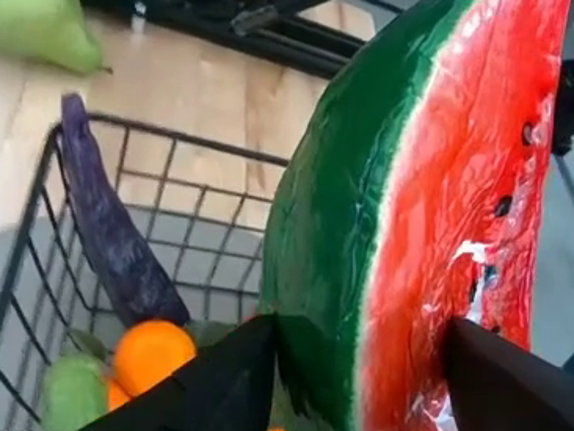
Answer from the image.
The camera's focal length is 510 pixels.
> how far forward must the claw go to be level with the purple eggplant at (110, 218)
176 millimetres
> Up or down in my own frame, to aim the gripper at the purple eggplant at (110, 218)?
down
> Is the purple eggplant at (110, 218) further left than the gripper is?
yes
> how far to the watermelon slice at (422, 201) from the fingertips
36 millimetres
